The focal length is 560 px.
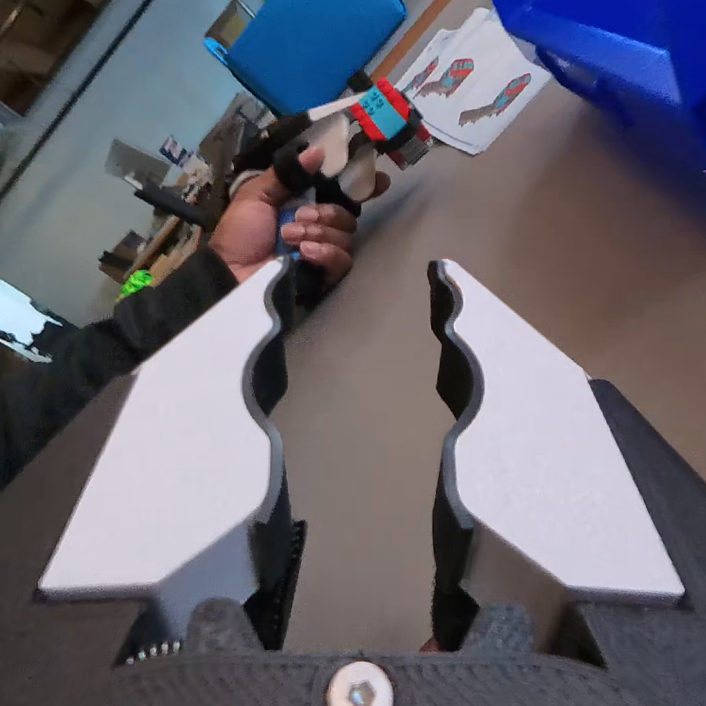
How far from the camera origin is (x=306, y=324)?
431 mm

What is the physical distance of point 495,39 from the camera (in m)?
0.434

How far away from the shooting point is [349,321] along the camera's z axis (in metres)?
0.365

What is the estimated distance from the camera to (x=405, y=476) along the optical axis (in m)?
0.230

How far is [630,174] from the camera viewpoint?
22.7 centimetres

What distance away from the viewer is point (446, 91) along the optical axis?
0.453 meters
